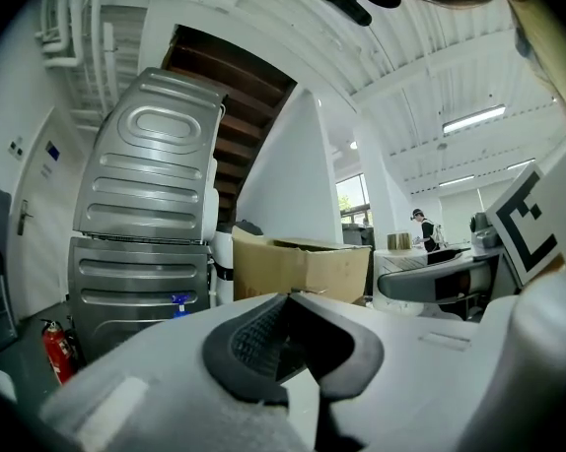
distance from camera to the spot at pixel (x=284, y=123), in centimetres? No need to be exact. 152cm
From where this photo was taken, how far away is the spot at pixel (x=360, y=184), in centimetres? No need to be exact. 609cm
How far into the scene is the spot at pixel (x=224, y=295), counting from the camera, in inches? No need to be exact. 43in
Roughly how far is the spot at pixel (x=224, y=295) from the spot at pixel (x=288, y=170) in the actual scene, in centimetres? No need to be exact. 126cm
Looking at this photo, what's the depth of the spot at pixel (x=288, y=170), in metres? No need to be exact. 1.40m
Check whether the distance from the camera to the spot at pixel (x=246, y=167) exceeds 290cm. no
